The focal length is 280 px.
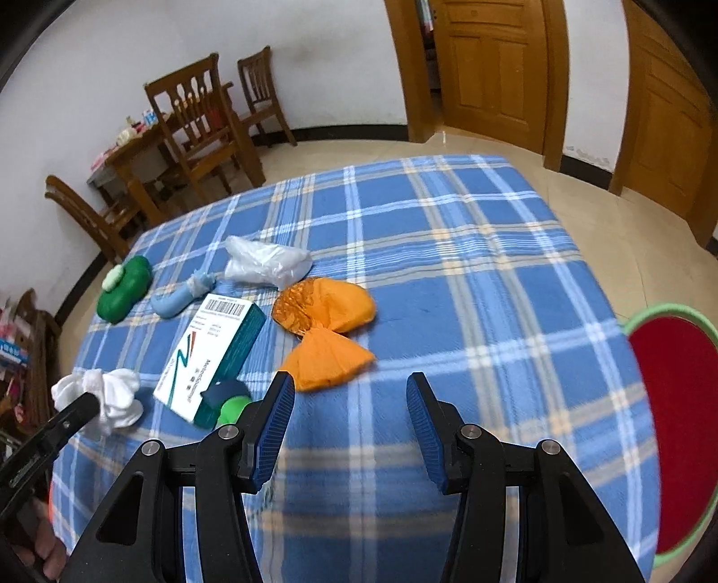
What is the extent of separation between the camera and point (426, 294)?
172 mm

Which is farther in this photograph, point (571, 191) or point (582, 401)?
point (571, 191)

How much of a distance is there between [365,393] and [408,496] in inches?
2.34

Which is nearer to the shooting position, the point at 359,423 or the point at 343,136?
the point at 359,423

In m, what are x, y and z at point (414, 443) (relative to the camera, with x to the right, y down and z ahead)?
(0.030, 0.066, 0.121)

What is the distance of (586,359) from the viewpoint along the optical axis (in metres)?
0.118

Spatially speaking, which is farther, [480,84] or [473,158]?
[480,84]

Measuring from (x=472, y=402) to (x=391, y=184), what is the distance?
218 mm

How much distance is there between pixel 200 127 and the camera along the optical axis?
97.0 centimetres

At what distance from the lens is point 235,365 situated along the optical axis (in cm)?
16.3

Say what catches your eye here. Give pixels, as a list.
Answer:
- red bin [673,404]

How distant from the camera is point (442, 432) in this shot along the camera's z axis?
0.254 ft

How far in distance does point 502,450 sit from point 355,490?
0.259 ft

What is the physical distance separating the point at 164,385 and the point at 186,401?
29mm

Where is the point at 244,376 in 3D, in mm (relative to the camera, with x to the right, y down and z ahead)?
(-69, 44, 164)

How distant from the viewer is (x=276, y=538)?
10.1cm

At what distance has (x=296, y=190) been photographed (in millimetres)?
294

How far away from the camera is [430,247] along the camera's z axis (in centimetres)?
19.6
